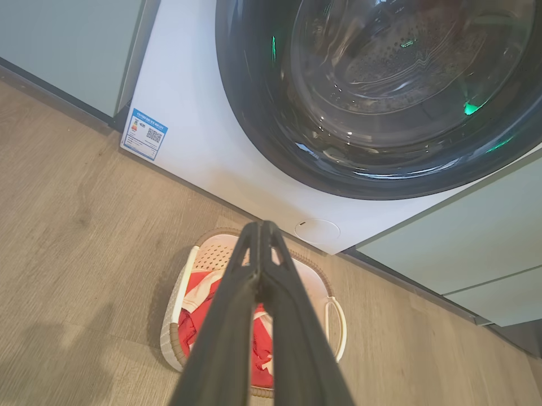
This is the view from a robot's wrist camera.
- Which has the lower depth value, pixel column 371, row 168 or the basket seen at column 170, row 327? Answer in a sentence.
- Looking at pixel column 371, row 168 and the basket seen at column 170, row 327, what sits nearer the lens is the basket seen at column 170, row 327.
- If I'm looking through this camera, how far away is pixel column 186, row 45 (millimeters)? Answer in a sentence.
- From the lens, pixel column 186, row 45 is about 380 millimeters away.
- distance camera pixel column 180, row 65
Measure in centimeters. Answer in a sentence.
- From where the picture was taken, pixel column 180, row 65 is about 40.5 centimeters away.
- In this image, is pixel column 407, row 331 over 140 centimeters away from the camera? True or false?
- false
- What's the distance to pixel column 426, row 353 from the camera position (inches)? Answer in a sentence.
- Pixel column 426, row 353 is at a depth of 33.4 inches.
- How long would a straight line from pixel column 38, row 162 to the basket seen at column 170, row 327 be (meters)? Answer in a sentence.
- The 3D distance between pixel column 38, row 162 and the basket seen at column 170, row 327 comes to 0.406 meters.
